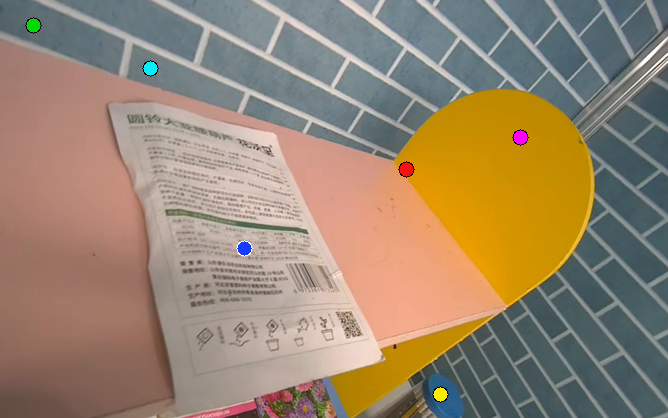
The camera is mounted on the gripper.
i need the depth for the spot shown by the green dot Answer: 30.5 cm
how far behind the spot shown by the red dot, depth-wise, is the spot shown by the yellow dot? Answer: 9.2 cm
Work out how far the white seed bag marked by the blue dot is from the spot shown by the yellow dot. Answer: 46.7 cm
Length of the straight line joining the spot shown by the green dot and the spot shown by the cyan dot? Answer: 9.3 cm
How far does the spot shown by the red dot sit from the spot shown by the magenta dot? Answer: 12.0 cm
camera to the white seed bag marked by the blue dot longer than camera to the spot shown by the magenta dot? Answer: no
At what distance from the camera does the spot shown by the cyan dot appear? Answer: 36.2 cm
